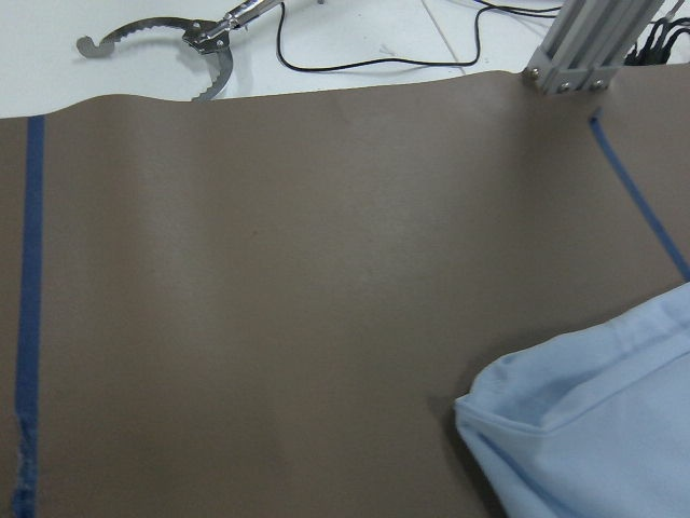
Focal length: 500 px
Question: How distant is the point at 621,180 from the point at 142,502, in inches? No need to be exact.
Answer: approx. 15 inches

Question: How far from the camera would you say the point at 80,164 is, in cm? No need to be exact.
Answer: approx. 31 centimeters

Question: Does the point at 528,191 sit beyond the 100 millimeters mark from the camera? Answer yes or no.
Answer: yes

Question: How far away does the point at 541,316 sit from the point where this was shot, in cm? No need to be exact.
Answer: approx. 30 centimeters

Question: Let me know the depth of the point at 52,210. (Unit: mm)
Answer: approx. 288 millimeters

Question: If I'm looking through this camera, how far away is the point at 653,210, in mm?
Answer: approx. 362 millimeters

